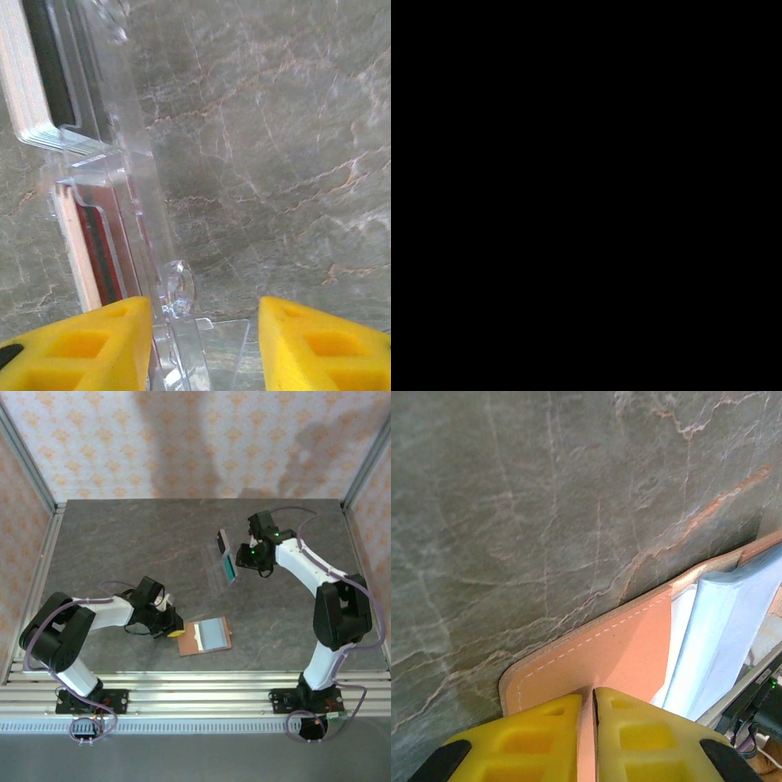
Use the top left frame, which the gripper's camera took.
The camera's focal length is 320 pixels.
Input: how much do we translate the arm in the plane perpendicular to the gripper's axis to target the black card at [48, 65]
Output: Left by 53mm, up by 65mm
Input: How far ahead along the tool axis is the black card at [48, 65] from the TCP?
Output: Roughly 45mm
